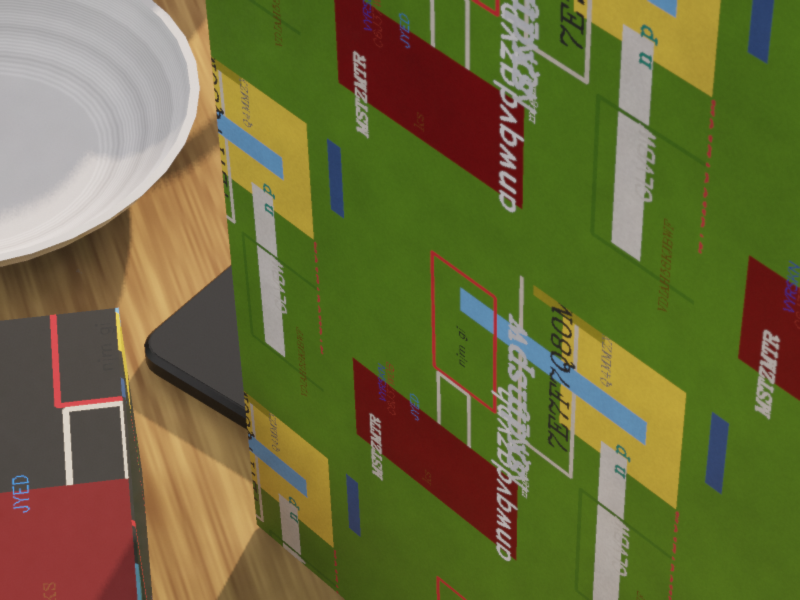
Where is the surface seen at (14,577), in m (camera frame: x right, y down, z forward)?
(-0.096, 0.069, 0.626)

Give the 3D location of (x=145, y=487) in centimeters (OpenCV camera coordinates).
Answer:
(-7.5, 5.5, 73.9)

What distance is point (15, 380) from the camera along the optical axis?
67.3 centimetres

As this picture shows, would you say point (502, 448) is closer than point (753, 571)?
No

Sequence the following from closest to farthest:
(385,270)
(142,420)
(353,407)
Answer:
(385,270), (353,407), (142,420)

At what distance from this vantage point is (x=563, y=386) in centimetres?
55.8

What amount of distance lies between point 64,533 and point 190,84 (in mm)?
227

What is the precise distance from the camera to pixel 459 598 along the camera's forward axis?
0.652m

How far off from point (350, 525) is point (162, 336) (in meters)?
0.119

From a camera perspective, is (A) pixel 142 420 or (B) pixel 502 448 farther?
(A) pixel 142 420

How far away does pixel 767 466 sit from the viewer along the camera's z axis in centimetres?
51.3

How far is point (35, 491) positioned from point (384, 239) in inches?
4.94

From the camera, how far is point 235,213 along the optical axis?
635mm

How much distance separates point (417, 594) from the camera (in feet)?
2.197

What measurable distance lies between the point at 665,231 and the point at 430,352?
0.111 meters

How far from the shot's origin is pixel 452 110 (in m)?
0.534

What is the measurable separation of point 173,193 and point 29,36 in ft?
0.288

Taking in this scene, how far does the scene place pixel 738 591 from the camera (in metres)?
0.547

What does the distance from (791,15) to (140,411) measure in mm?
365

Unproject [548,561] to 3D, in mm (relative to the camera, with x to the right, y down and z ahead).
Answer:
(36, 63, 605)

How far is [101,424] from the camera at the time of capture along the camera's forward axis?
661mm

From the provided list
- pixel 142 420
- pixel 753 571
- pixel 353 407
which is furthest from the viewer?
pixel 142 420
